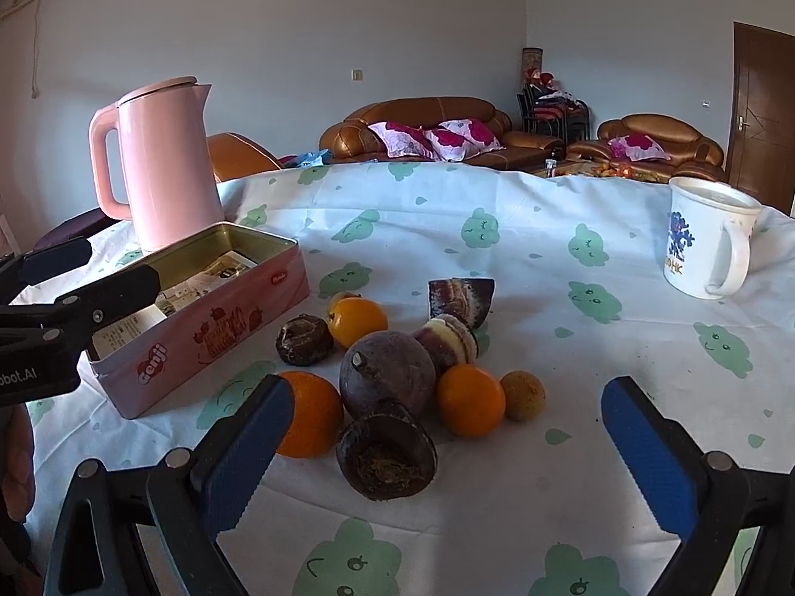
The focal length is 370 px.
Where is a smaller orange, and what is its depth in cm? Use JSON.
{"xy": [352, 317], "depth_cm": 23.0}
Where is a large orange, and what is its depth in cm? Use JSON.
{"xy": [471, 399], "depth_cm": 17.0}
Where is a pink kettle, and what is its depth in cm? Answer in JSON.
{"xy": [170, 182], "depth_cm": 36.5}
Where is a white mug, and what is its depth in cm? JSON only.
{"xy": [710, 218], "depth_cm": 25.8}
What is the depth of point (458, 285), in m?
0.25
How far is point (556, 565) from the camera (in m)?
0.11
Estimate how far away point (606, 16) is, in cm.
324.7
